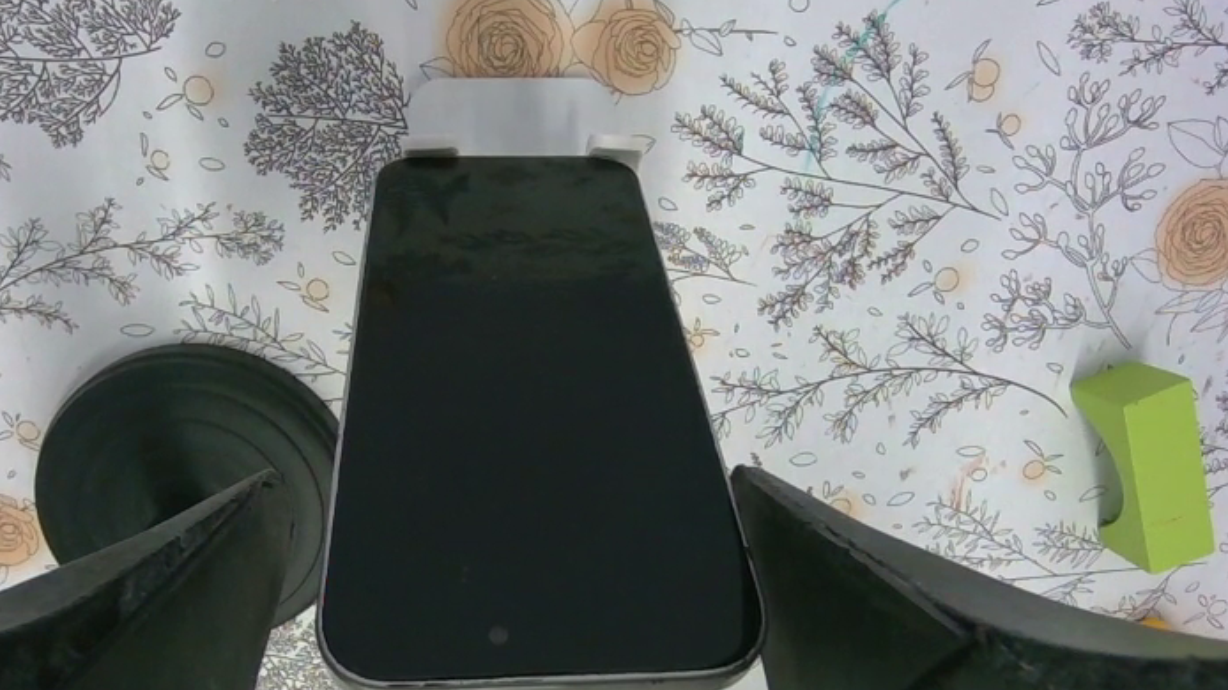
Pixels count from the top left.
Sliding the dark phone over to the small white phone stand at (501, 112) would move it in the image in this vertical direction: up.
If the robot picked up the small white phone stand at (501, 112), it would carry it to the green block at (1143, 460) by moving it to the right in the frame.
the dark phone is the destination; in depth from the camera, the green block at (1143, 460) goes closer
